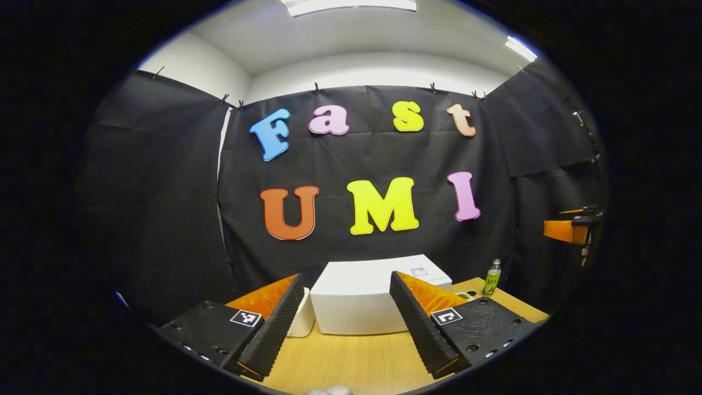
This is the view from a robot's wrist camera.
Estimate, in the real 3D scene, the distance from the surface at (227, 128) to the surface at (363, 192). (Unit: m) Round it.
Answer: ~0.95 meters.
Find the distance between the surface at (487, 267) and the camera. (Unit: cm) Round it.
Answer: ~71 centimeters.
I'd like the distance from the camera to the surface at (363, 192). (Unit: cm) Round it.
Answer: ~83 centimeters.
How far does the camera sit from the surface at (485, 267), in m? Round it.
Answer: ~0.71 meters.
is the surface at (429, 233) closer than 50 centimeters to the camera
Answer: No.
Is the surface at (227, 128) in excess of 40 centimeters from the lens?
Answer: Yes.
